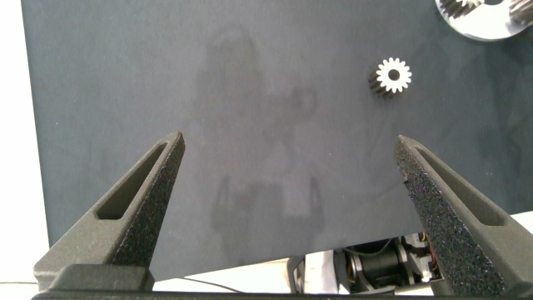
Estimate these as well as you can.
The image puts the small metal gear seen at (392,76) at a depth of 33 cm.
